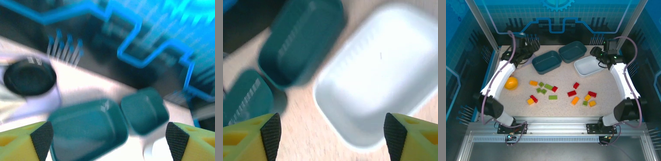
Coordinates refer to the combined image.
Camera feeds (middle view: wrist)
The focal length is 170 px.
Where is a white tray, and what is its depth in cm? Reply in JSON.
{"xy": [321, 96], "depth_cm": 33.8}
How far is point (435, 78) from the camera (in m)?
0.281
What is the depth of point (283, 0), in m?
0.463
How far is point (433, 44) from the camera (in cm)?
30.9
